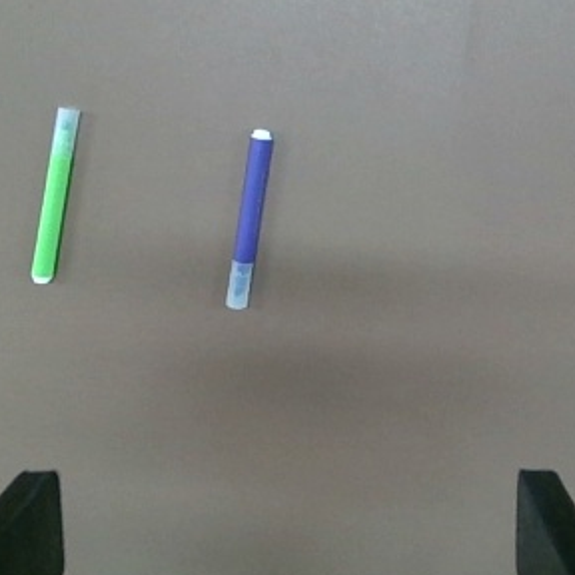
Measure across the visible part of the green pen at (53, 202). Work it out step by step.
Actual size ≈ 13.1 cm
Endpoints: (41, 281), (69, 108)
Size in pixels = √((69 − 41)² + (281 − 108)²) = 175 px
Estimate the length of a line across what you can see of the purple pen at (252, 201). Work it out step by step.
Actual size ≈ 13.3 cm
Endpoints: (236, 309), (263, 131)
Size in pixels = √((263 − 236)² + (309 − 131)²) = 180 px
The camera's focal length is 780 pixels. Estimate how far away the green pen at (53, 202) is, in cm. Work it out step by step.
Distance = focal length × actual size ÷ size in pixels = 780 × 13.1 ÷ 175 = 58.4 cm
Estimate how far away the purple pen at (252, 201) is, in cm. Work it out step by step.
Distance = focal length × actual size ÷ size in pixels = 780 × 13.3 ÷ 180 = 57.6 cm
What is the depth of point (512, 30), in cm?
53.8
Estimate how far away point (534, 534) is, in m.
0.136
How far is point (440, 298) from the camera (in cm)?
56.7
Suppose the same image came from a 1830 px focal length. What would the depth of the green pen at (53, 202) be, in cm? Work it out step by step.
Distance = focal length × actual size ÷ size in pixels = 1830 × 13.1 ÷ 175 = 137.0 cm
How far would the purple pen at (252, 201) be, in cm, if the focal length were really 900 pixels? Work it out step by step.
Distance = focal length × actual size ÷ size in pixels = 900 × 13.3 ÷ 180 = 66.5 cm
